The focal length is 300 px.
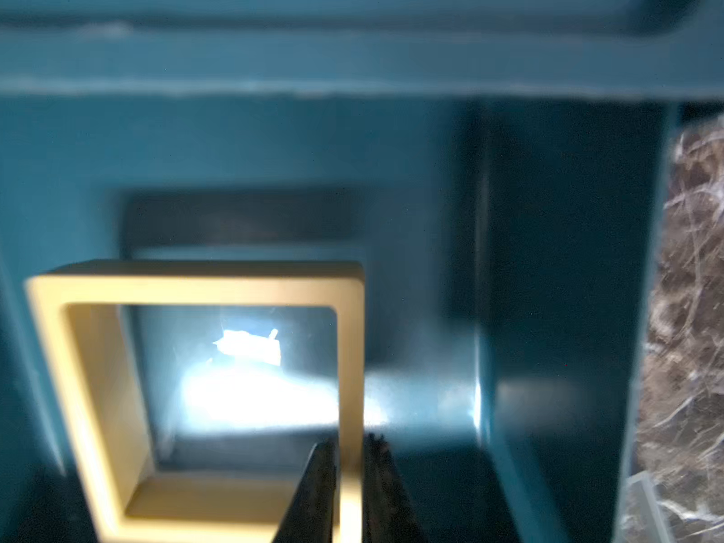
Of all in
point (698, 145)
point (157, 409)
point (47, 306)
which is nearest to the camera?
point (47, 306)

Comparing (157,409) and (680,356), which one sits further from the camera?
(680,356)

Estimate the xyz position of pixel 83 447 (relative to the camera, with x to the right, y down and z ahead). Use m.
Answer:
(-0.082, 0.048, 0.084)

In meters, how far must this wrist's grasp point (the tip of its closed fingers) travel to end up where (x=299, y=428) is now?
0.036

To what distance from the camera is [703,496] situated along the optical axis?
0.312 meters

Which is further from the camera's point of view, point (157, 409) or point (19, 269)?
point (157, 409)

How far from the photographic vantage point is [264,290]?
75mm

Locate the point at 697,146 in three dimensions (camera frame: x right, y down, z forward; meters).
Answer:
(0.291, -0.101, 0.284)

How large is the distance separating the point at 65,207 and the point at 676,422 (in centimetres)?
47.2

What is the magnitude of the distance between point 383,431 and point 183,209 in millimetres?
117

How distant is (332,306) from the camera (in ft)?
0.252

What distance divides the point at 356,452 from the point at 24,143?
0.423ft

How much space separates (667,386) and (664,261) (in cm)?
11.1

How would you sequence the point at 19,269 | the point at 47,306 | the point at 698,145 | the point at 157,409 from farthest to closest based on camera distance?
the point at 698,145 > the point at 157,409 > the point at 19,269 > the point at 47,306

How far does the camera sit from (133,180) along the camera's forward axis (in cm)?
9.2

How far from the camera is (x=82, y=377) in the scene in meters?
0.080

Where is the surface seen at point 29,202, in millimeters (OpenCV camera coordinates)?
(-104, -20, 89)

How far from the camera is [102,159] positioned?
0.294 ft

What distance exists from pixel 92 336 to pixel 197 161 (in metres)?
0.057

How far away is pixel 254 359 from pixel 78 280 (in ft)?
0.199

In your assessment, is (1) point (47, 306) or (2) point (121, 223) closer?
(1) point (47, 306)

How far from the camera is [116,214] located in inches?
3.70

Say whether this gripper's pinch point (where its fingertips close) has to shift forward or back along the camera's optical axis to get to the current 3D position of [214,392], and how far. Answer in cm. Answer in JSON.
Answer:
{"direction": "forward", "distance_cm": 2.5}

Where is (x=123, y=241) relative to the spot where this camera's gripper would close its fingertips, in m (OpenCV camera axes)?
(-0.075, -0.062, 0.004)

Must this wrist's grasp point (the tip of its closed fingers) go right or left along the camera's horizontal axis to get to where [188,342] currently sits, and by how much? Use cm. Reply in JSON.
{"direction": "left", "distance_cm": 6.1}

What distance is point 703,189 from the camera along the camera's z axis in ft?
0.943

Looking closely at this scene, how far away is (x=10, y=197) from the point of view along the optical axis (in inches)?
3.49
